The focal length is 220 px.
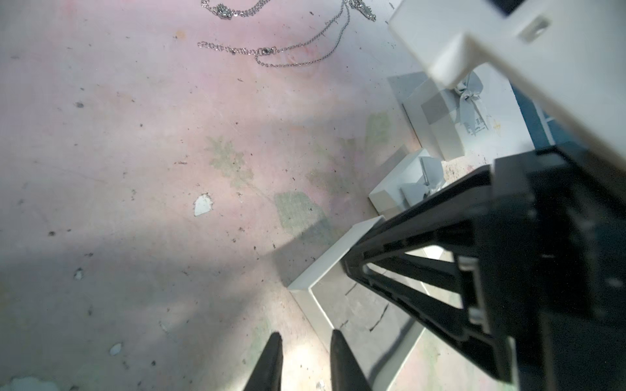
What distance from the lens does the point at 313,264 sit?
14.4cm

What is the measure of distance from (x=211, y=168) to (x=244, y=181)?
2.0cm

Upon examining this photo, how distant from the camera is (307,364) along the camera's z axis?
0.133 m

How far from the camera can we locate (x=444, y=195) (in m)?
0.104

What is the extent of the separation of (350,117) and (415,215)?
0.116m

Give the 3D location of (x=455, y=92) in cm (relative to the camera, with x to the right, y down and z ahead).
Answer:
(13.8, -10.2, 20.2)

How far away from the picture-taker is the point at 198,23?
0.145 metres

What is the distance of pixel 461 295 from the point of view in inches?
3.04

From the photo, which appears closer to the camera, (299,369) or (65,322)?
(65,322)

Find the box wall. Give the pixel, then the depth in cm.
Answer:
[304, 297], 12.5 cm

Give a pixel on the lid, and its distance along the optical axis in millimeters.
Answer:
[389,194], 166 millimeters

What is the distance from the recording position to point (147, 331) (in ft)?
0.339

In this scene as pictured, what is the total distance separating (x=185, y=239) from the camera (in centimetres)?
11.7

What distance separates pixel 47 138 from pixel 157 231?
61 mm

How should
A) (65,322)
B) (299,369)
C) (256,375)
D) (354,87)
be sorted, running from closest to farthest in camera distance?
(256,375), (65,322), (299,369), (354,87)

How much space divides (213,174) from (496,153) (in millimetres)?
366

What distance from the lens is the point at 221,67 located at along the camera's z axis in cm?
14.7

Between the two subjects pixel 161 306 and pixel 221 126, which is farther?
pixel 221 126

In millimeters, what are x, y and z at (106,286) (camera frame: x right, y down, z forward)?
(-91, 33, 100)
